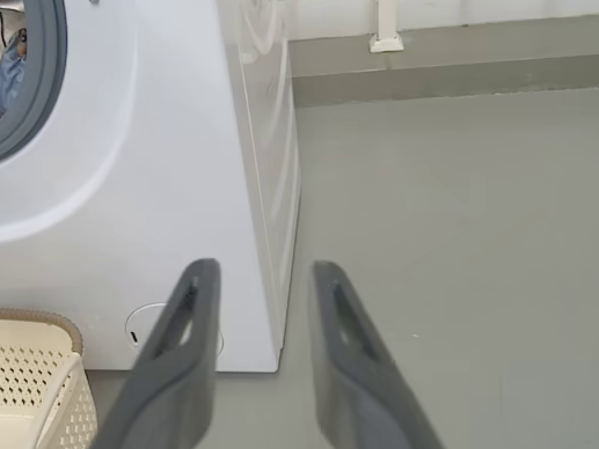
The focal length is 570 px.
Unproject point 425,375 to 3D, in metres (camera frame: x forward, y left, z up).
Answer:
(0.628, -0.132, -0.157)

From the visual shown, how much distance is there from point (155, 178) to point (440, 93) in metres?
0.864

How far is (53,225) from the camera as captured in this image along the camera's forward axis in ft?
1.717

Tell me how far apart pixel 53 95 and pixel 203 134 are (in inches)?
5.31

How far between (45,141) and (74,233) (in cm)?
9.1

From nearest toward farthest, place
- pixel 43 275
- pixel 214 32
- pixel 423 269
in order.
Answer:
pixel 214 32 < pixel 43 275 < pixel 423 269

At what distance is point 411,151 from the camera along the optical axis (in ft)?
3.373

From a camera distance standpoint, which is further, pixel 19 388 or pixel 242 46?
pixel 19 388

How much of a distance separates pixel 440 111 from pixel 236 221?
757mm

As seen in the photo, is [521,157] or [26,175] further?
[521,157]

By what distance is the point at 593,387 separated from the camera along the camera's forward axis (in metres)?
0.597

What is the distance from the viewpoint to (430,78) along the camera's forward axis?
1.180 m

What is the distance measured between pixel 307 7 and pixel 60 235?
882 millimetres

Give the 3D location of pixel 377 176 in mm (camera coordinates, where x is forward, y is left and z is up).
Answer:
(966, -130, 81)

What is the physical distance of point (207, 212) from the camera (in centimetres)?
50.2

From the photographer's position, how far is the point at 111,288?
0.568 metres

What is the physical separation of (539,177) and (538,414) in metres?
0.446

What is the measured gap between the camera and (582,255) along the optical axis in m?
0.758

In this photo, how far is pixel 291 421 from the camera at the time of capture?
0.596m

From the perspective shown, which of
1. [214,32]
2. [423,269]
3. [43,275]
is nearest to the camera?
[214,32]

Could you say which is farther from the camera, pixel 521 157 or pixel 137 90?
pixel 521 157

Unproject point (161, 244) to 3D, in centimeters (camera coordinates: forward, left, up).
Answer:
(52.8, 12.7, -1.9)

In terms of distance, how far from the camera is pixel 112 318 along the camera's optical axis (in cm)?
59.4
